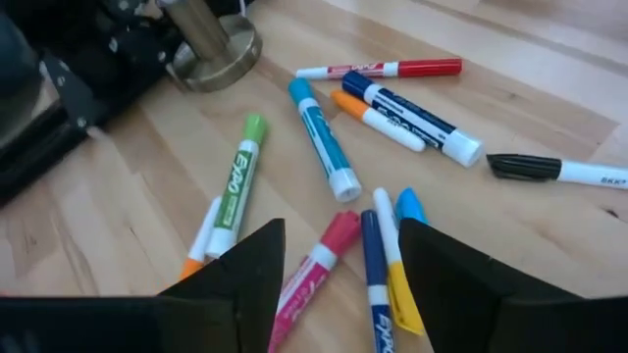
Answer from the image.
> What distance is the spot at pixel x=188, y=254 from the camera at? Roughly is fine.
22 centimetres.
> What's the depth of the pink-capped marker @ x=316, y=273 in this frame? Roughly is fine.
19 centimetres.
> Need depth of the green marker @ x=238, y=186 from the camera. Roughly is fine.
23 centimetres.
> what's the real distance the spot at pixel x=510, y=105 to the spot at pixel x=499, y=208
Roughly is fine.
8 centimetres.
